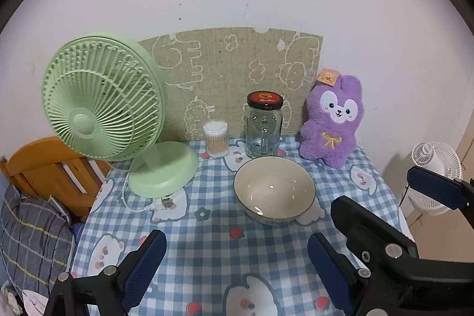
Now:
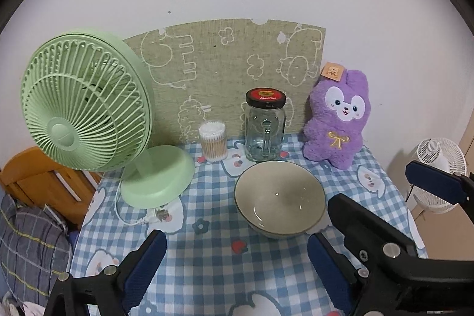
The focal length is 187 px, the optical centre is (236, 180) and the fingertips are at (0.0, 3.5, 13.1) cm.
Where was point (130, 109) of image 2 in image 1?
[147, 104]
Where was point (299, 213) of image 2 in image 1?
[292, 202]
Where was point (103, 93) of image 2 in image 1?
[124, 89]
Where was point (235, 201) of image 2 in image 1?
[235, 192]
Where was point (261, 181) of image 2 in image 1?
[258, 174]
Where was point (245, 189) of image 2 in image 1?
[244, 181]
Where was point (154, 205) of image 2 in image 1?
[159, 195]
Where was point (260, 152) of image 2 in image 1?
[258, 149]
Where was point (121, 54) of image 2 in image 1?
[140, 56]
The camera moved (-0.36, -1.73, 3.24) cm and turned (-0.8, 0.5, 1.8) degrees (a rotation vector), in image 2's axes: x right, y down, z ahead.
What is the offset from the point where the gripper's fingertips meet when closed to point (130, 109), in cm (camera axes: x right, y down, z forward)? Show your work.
Match in image 1: (147, 104)
Lens distortion: too large to triangulate
Depth ≈ 16.2 cm
Right of the camera ≈ -11.0 cm
Down from the camera ≈ -7.4 cm
From the fingertips = (right, down, depth) − fingertips = (-11.0, -7.4, 16.2) − (0.0, 3.5, 13.1) = (-11.0, -10.9, 3.1) cm
Is that point where the fingertips would close? no
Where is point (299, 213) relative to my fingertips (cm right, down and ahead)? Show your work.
Match in image 1: (292, 202)
Lens distortion: small
Without the rotation = (292, 202) rotated by (0.8, -0.5, -1.8) degrees = (291, 198)
Shift in y = 198 − 213 = -15 px
Pixels from centre = 198 − 180 = 18 px
Depth = (focal length × move down − pixels from centre × move ahead) ÷ shift = (187 × (-1.73) − 18 × 3.24) ÷ (-15) = (-323.51 − 58.32) ÷ (-15) = -381.83 ÷ (-15) = 25.5 cm
Right of the camera ≈ 9.2 cm
Down from the camera ≈ 4.7 cm
From the fingertips = (right, down, depth) − fingertips = (9.2, 4.7, 25.5) − (0.0, 3.5, 13.1) = (9.2, 1.2, 12.4) cm
Is that point where the fingertips would close? no
